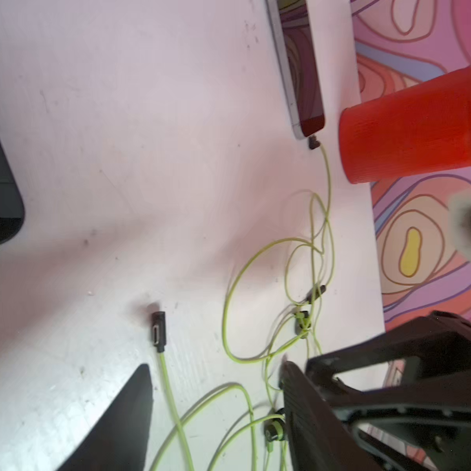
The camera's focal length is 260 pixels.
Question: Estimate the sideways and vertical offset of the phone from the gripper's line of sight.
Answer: 71 millimetres right, 147 millimetres up.

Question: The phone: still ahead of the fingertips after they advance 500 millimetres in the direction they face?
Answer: No.

